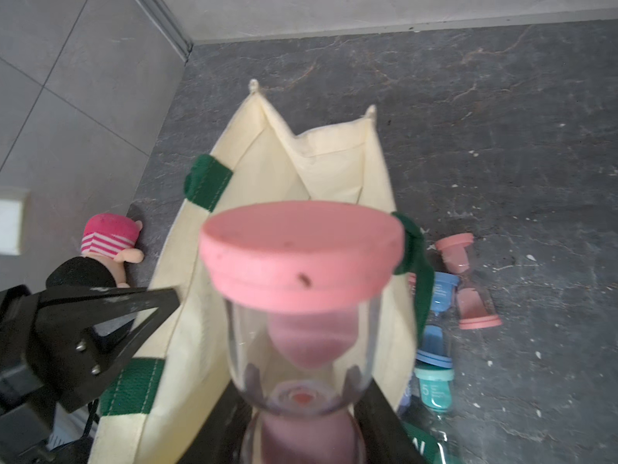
Is the spot at column 65, row 69 out past 100 cm from the camera?

No

How far back from the spot at column 369, row 429 is the spot at column 63, row 334 along the optical axis in cm? Number only.

8.9

depth of the spot at column 138, row 406
Measure in cm. Number only.

20.2

